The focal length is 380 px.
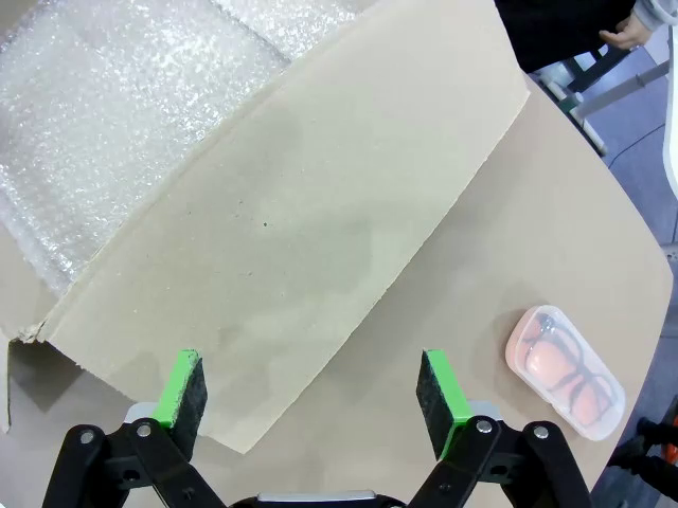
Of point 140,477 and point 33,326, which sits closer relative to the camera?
point 140,477

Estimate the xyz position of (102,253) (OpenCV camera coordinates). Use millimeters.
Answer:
(-93, -3, 130)

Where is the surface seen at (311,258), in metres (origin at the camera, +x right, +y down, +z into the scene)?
(-0.014, -0.001, 0.187)

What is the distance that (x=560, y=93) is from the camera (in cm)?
149.1

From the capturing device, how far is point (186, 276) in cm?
15.2

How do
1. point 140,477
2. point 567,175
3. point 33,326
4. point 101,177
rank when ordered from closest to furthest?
1. point 140,477
2. point 33,326
3. point 101,177
4. point 567,175

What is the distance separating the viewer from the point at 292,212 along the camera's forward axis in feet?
0.57

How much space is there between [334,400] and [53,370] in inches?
7.65

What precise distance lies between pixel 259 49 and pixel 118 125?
114mm

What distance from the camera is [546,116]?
1.059 feet

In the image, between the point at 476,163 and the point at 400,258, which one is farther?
the point at 476,163

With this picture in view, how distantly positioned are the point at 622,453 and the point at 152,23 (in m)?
2.16

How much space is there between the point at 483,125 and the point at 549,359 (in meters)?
0.20

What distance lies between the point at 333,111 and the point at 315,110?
0.033 ft

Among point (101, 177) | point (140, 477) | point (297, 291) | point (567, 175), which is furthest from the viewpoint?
point (567, 175)

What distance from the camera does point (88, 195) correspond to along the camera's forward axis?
0.21m

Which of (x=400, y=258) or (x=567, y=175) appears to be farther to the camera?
(x=567, y=175)

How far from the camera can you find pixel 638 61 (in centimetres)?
174.9

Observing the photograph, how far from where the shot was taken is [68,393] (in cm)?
19.9

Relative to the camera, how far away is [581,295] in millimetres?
310

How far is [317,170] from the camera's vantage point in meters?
0.17

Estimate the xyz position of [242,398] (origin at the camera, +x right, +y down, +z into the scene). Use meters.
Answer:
(-0.051, 0.071, 0.186)

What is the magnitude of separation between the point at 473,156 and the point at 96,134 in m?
0.26
